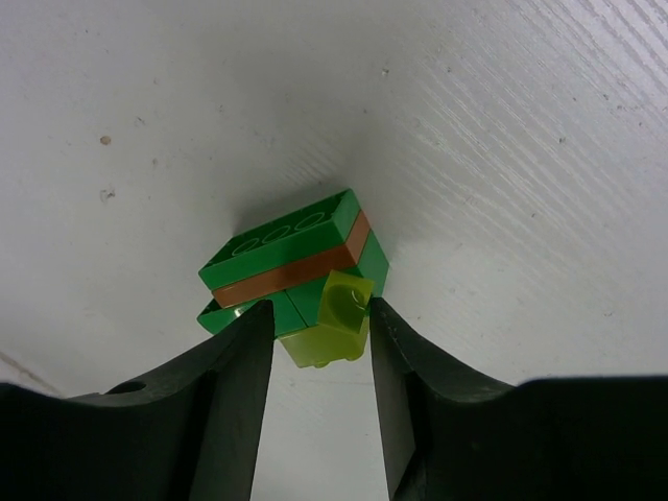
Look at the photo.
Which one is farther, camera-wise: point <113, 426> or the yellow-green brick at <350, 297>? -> the yellow-green brick at <350, 297>
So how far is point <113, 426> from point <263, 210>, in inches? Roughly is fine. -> approximately 5 in
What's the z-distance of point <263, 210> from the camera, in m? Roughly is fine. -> approximately 0.18 m
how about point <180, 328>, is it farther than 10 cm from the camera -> yes
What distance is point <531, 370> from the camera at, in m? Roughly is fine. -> approximately 0.19 m
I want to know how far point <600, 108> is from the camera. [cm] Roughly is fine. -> approximately 13 cm
